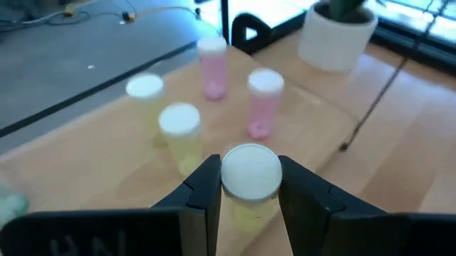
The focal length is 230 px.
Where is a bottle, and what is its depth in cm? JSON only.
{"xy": [211, 45], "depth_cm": 20.3}
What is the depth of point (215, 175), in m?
0.084
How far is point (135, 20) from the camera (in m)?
2.400
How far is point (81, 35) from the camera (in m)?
2.176
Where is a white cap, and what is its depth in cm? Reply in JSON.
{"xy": [251, 163], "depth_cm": 9.5}
